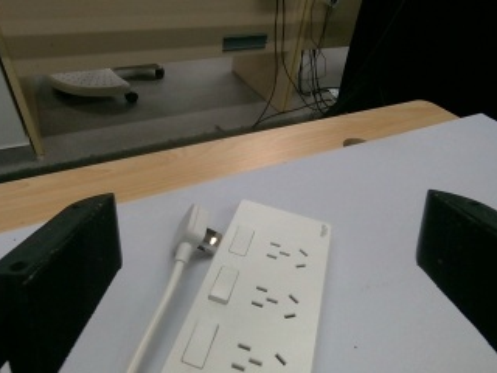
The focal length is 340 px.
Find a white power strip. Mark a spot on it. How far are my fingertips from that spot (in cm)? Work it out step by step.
Where the fingertips would meet: pixel (262, 209), depth ~ 11.4 cm
White power strip: pixel (247, 333), depth ~ 21.6 cm
Forward = object depth - fingertip depth = 21.6 - 11.4 = 10.2 cm
Right of the fingertips ~ 0.0 cm
Down from the fingertips ~ 8.7 cm
Distance = sqrt(forward**2 + right**2 + down**2) = sqrt(10.2**2 + 0.0**2 + 8.7**2) = 13.4 cm
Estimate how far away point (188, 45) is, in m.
1.35
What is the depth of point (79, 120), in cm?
156.1
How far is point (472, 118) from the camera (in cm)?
53.6
